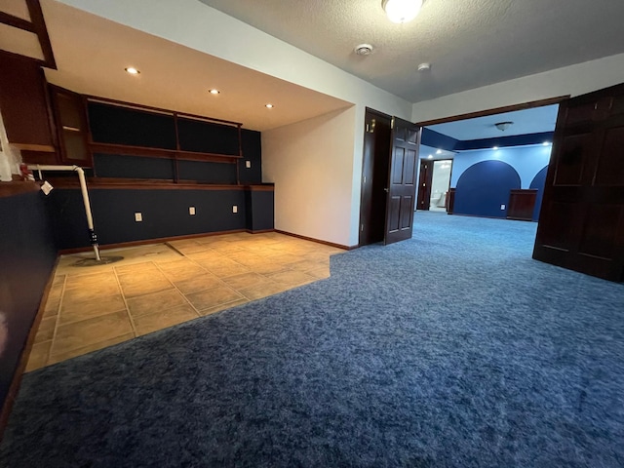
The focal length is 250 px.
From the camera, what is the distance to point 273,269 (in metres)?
2.78

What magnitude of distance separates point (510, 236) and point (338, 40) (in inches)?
193

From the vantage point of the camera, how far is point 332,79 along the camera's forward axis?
116 inches

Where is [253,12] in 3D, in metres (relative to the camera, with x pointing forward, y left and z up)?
(2.03, 0.49, 1.84)

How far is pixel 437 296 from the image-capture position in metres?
2.11

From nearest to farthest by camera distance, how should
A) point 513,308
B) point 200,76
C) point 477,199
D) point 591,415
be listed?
point 591,415 < point 513,308 < point 200,76 < point 477,199

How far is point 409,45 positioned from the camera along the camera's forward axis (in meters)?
2.43

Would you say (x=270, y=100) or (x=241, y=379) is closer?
(x=241, y=379)

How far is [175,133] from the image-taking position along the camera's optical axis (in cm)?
392

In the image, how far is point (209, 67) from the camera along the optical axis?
2.31m

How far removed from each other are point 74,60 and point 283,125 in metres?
2.82

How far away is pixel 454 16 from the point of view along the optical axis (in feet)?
6.57

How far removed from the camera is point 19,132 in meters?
2.27

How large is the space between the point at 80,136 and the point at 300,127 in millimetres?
3079

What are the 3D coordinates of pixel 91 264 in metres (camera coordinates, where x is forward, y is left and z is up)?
(2.81, 2.54, -0.35)

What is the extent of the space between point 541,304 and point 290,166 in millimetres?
3844

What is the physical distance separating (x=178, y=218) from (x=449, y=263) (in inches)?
164

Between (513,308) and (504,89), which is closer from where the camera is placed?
(513,308)

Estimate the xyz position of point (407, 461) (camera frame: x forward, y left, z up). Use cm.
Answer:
(84, -32, -78)

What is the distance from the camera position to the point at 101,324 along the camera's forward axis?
64.4 inches

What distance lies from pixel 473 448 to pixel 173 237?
4389mm

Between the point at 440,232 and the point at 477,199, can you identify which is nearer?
the point at 440,232

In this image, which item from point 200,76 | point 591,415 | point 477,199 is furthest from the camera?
point 477,199
